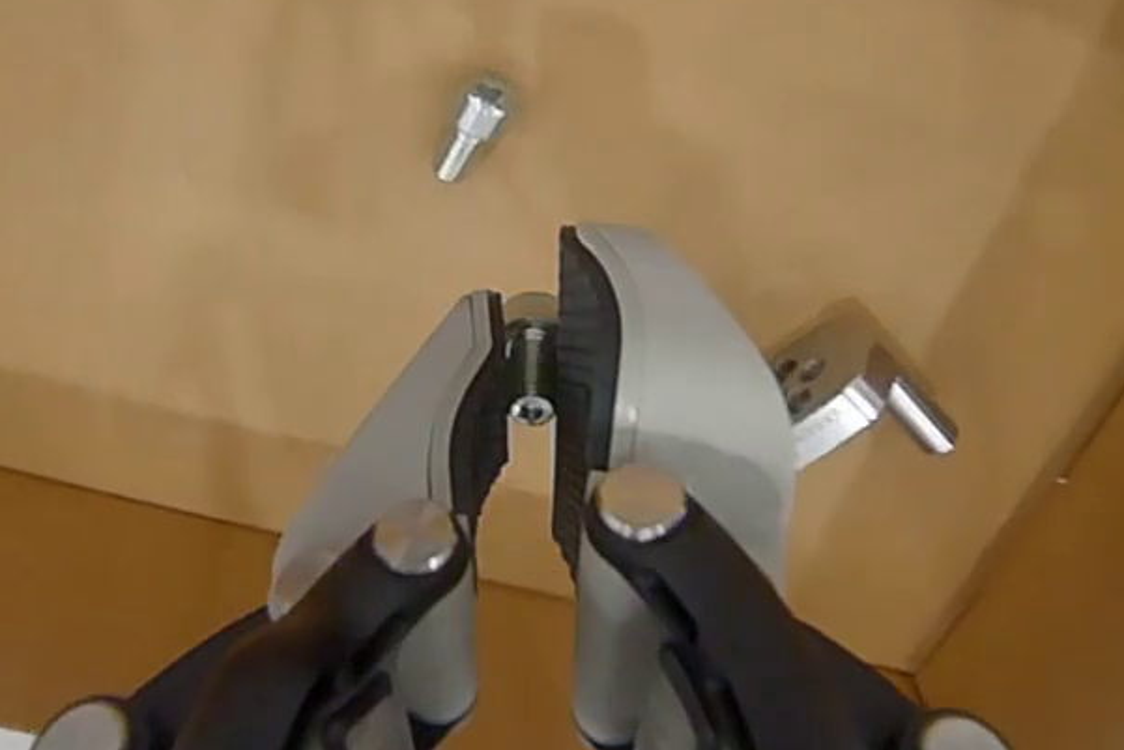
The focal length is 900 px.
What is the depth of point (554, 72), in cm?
17.0
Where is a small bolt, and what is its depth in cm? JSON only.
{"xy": [526, 373], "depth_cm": 12.6}
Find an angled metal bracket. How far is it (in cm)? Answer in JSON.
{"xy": [861, 404], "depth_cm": 17.6}
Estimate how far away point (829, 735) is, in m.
0.069
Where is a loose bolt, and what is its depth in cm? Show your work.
Pixel: (468, 126)
Edges: (454, 183), (496, 77)
Size in the image = sqrt((496 - 454)^2 + (183 - 77)^2) = 114 px
Physical size: about 2.2 cm
Depth = focal length * physical size / size in the image = 900 * 2.2 / 114 = 17.4 cm
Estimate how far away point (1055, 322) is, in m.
0.191
